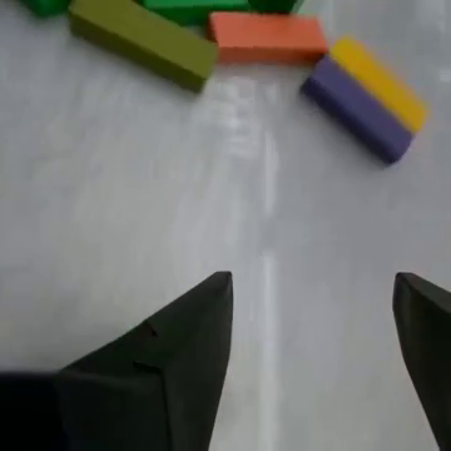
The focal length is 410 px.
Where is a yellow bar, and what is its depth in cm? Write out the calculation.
Pixel: (350, 54)
Endpoints: (337, 42), (424, 123)
Apparent size = √((424 − 337)² + (123 − 42)²) = 119 px
True size ≈ 7.7 cm
Depth = focal length × true size ÷ apparent size = 410 × 7.7 ÷ 119 = 26.5 cm
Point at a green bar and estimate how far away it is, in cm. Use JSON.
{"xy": [113, 23], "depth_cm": 20.3}
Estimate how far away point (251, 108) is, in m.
0.238
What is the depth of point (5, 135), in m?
0.183
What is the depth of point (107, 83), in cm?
20.9
